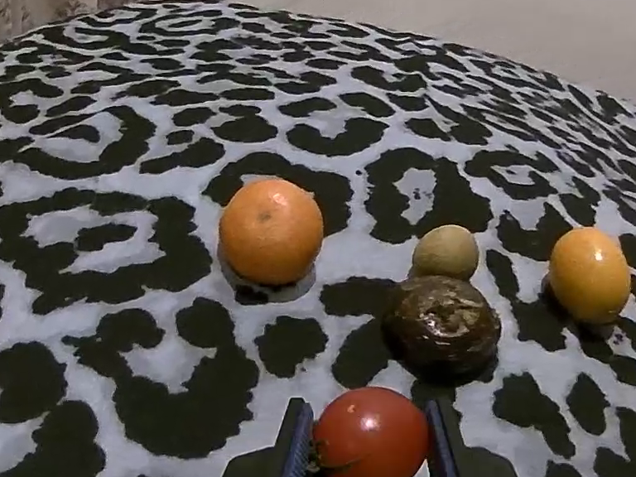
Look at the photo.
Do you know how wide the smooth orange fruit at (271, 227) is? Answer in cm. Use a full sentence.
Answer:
The real width of the smooth orange fruit at (271, 227) is roughly 3.8 cm.
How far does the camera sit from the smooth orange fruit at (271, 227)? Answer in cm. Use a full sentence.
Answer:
Looking through the camera, the smooth orange fruit at (271, 227) is about 17.6 cm away.
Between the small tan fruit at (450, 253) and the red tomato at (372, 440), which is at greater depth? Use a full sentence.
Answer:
Given the small tan fruit at (450, 253) and the red tomato at (372, 440), the farther one from the lens is the small tan fruit.
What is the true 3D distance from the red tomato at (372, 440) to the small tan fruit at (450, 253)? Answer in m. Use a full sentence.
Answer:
The real-world distance between the red tomato at (372, 440) and the small tan fruit at (450, 253) is approximately 0.109 m.
